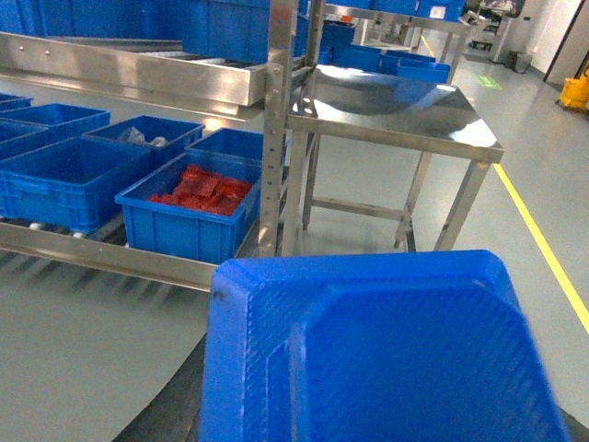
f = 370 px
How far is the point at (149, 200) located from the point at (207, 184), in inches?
~9.2 in.
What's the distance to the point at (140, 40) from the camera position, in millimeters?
~1141 mm.
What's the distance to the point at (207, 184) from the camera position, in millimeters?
~1350 mm.
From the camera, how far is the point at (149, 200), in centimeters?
~117.8 cm.
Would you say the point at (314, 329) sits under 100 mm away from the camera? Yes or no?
Yes.
